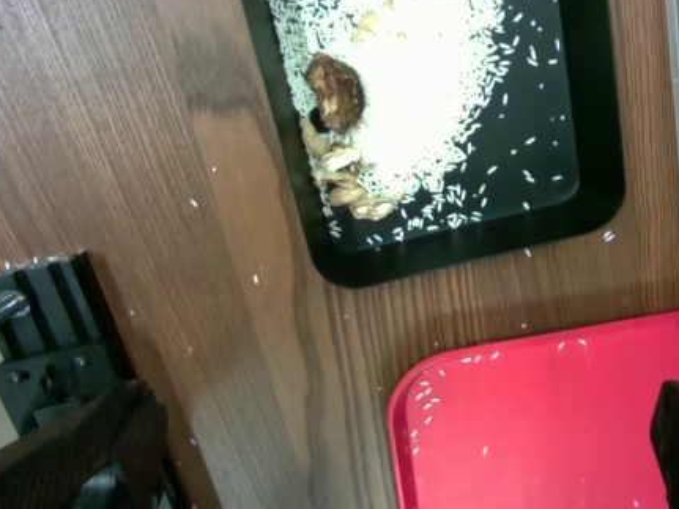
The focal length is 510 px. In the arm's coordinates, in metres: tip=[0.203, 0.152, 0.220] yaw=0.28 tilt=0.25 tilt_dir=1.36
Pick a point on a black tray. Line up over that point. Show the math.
Black tray: pixel (574, 207)
Going straight down, the gripper lands at: (363, 194)
Error right in the picture ≈ 0.138 m
Error up in the picture ≈ -0.011 m
Picture right, in the arm's axes = (cos(yaw), sin(yaw)) = (cos(0.28), sin(0.28)) = (0.961, 0.276)
Picture up, in the arm's axes = (-sin(yaw), cos(yaw)) = (-0.276, 0.961)
Move = error right × picture right + error up × picture up = 0.138 × (0.961, 0.276) + (-0.011) × (-0.276, 0.961) = (0.136, 0.028) m
New position = tip + move = (0.203, 0.152) + (0.136, 0.028) = (0.339, 0.180) m
Distance to move = √(0.136² + 0.028²) = 0.139 m
Lined up before moving (within 0.02 m)? 0.139 ≥ 0.02, so no
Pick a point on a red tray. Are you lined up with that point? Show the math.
Red tray: pixel (519, 415)
Going straight down, the gripper lands at: (363, 194)
Error right in the picture ≈ 0.113 m
Error up in the picture ≈ -0.169 m
Picture right, in the arm's axes = (cos(yaw), sin(yaw)) = (cos(0.28), sin(0.28)) = (0.961, 0.276)
Picture up, in the arm's axes = (-sin(yaw), cos(yaw)) = (-0.276, 0.961)
Move = error right × picture right + error up × picture up = 0.113 × (0.961, 0.276) + (-0.169) × (-0.276, 0.961) = (0.155, -0.131) m
New position = tip + move = (0.203, 0.152) + (0.155, -0.131) = (0.358, 0.021) m
Distance to move = √(0.155² + (-0.131)²) = 0.203 m
Lined up (within 0.02 m)? 0.203 ≥ 0.02, so no
